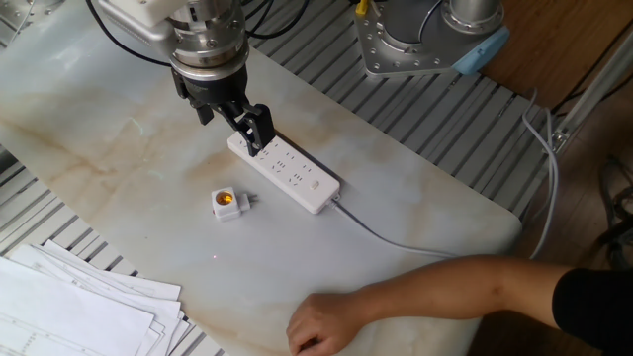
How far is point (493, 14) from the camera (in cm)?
80.0
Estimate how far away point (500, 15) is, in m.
0.825
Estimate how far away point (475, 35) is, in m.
0.830
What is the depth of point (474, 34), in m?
0.829
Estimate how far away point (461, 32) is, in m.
0.834
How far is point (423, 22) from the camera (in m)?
0.907
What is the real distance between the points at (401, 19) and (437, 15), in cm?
8.5
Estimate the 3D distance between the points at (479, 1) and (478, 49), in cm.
10.1
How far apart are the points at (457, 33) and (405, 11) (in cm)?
13.7
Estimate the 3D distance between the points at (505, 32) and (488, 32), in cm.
4.8
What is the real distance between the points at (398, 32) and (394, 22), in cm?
2.3
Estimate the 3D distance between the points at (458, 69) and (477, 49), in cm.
6.2
